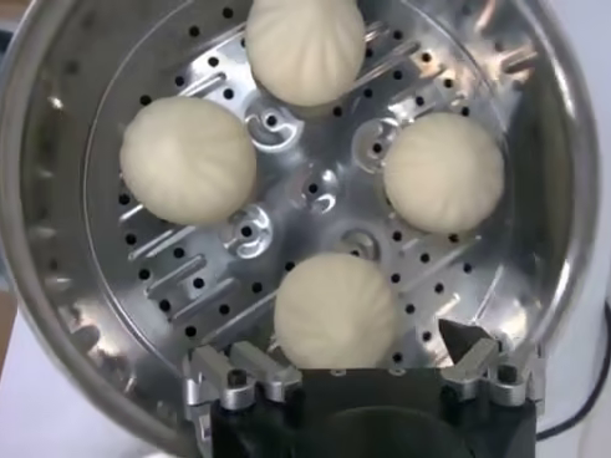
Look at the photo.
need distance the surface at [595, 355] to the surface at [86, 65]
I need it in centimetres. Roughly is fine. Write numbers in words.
fifty-two centimetres
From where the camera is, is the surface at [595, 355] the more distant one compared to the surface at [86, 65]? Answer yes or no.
yes
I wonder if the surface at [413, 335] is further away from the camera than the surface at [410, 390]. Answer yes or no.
yes
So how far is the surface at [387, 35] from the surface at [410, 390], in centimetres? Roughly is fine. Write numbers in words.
twenty-three centimetres
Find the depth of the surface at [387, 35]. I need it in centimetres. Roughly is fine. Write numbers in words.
twenty-eight centimetres
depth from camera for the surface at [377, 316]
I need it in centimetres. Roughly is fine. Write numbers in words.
twenty-two centimetres
